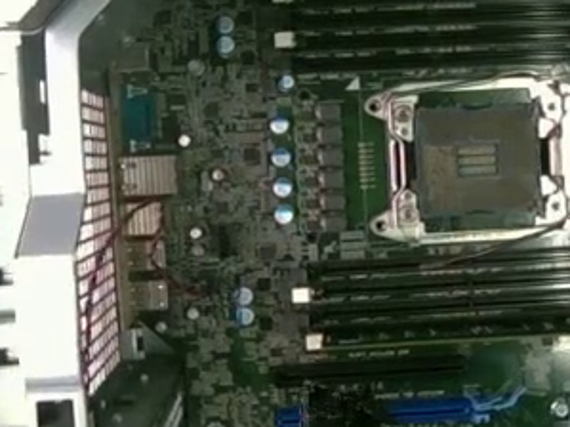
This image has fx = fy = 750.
The straight-line distance between the motherboard at (443, 212) and the processor chip at (475, 155) is 3.1 cm.
The processor chip at (475, 155) is approximately 5.8 cm in width.
Relative to the camera, the motherboard at (443, 212) sits at a depth of 35.1 cm.
